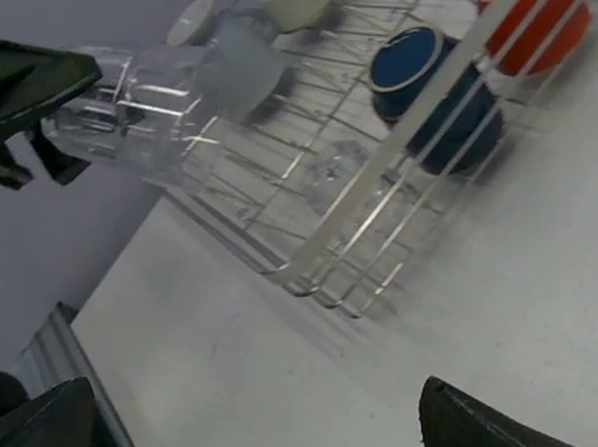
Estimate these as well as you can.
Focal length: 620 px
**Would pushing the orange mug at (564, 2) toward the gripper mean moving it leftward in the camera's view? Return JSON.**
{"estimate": "yes"}

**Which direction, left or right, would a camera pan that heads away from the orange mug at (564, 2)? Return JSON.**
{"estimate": "left"}

